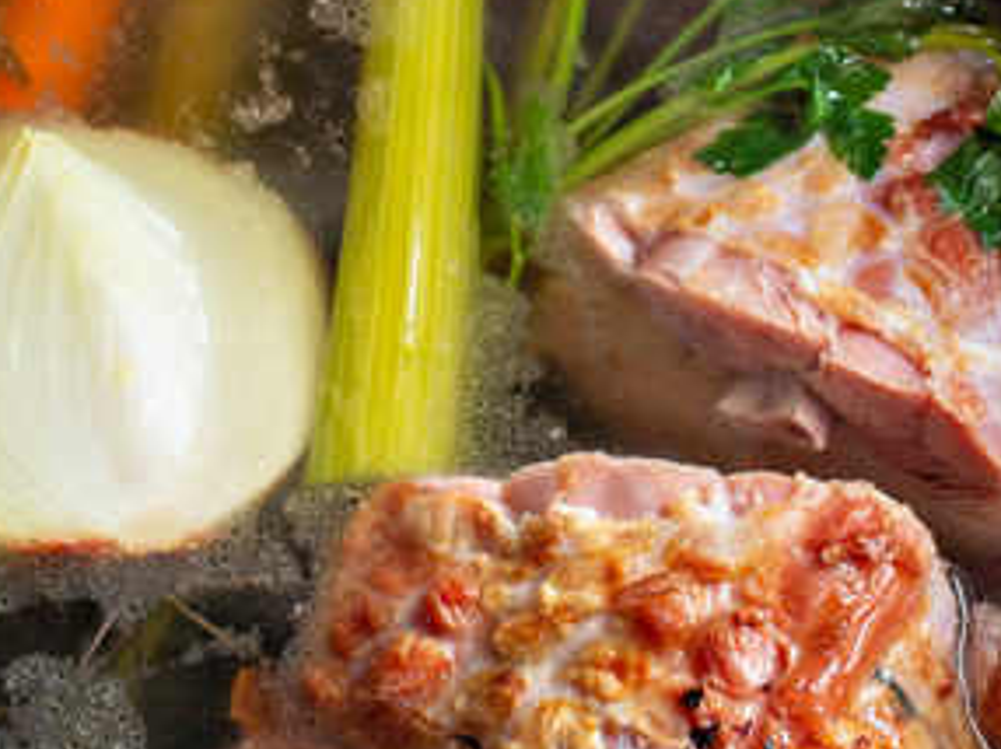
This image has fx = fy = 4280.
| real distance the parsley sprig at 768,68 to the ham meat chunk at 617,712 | 11 cm |
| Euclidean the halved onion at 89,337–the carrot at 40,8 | 5 cm |
